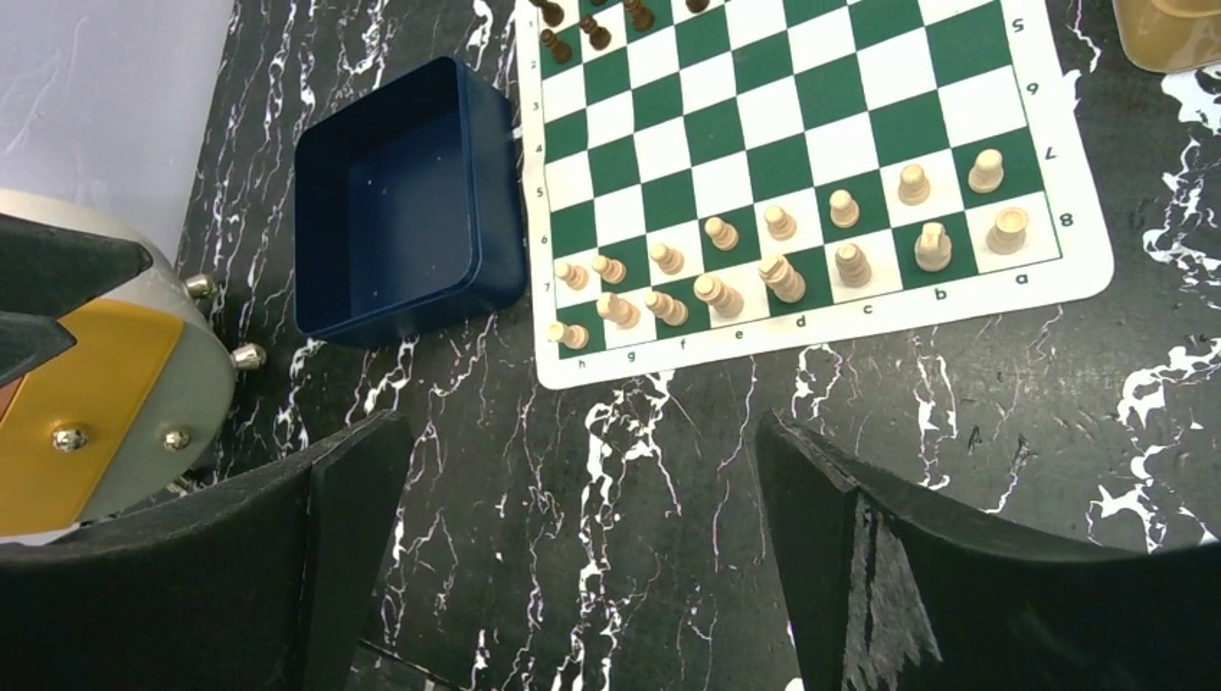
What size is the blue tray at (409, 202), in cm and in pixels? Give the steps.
True span ≈ 19.7 cm
Opposite edges: (390, 83), (415, 332)
Apparent span = √((415 - 390)² + (332 - 83)²) = 250 px
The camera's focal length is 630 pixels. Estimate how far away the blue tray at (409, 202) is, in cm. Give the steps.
Depth = focal length × true span / apparent span = 630 × 19.7 / 250 = 49.6 cm
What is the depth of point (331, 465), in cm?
10.9
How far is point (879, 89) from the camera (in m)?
0.362
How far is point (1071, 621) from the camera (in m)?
0.051
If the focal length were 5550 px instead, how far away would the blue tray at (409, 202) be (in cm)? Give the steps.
Depth = focal length × true span / apparent span = 5550 × 19.7 / 250 = 437.3 cm
